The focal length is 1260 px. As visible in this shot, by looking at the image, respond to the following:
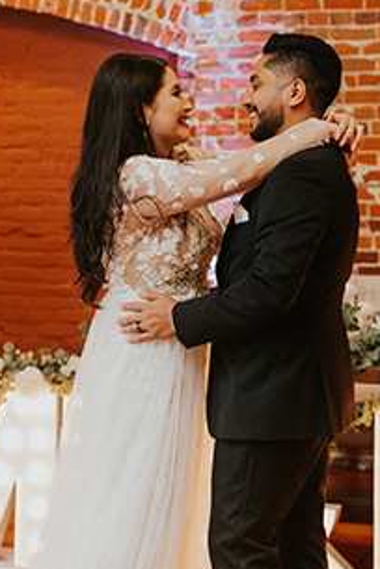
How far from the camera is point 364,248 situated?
21.8ft

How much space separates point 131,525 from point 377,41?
4.18m

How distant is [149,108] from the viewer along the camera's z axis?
9.99ft

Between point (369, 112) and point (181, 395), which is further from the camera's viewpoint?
point (369, 112)

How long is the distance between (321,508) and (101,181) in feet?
3.10

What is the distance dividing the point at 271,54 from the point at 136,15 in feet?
13.4

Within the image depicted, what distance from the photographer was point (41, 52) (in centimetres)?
736

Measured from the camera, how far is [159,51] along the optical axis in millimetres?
7082

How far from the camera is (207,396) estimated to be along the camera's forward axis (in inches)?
115

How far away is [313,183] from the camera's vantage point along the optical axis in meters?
2.76

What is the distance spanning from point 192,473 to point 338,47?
404cm

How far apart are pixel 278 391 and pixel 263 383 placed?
0.12 feet

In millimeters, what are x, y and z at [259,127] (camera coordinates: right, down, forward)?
(165, -371, 2960)

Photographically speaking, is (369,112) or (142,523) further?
(369,112)

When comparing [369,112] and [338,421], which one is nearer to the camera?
[338,421]

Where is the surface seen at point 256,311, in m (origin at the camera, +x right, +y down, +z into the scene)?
(0.14, 0.06, 2.74)

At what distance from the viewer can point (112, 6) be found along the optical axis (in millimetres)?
6938

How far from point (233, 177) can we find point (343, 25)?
3959 millimetres

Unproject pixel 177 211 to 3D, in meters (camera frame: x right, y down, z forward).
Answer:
(-0.03, -0.17, 2.98)

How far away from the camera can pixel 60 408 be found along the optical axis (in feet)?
14.7

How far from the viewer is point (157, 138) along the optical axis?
3096mm
